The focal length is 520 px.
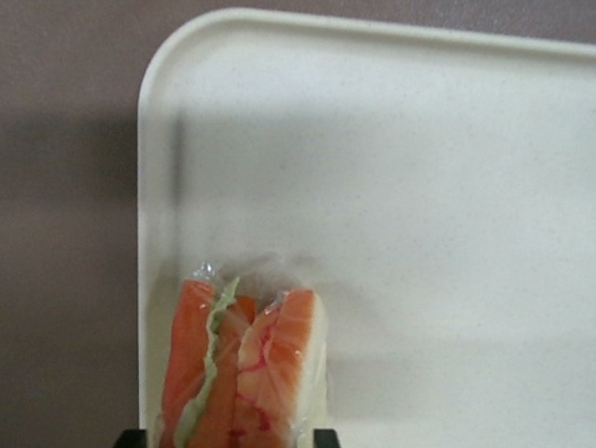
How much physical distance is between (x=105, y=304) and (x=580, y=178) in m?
0.184

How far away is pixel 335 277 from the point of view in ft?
0.644

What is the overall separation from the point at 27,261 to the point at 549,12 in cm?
20.7

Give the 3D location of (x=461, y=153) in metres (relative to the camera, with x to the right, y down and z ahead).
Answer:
(0.057, -0.024, 0.183)

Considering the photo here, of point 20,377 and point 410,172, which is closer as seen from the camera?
point 410,172

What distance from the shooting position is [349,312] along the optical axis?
19.9 cm

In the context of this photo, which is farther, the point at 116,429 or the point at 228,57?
the point at 116,429

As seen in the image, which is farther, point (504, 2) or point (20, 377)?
point (20, 377)

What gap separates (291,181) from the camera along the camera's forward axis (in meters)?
0.188

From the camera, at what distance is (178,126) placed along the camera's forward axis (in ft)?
0.603

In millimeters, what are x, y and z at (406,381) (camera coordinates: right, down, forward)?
(43, 63, 206)

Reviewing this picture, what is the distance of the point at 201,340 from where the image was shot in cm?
16.3

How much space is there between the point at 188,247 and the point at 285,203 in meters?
0.040

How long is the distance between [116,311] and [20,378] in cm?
5.5

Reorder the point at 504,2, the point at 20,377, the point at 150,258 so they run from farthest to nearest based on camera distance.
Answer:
the point at 20,377, the point at 150,258, the point at 504,2

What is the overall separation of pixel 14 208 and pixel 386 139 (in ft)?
0.463

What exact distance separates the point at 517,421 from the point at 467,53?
0.145m

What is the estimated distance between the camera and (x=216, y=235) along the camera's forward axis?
0.194 meters

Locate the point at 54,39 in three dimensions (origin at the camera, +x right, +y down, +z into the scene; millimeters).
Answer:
(-83, -63, 183)

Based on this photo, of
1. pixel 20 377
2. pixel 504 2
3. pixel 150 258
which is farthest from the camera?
pixel 20 377

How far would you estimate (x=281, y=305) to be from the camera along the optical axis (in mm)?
178

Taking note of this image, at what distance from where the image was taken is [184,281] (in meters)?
0.198

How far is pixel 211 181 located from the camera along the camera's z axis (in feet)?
0.620
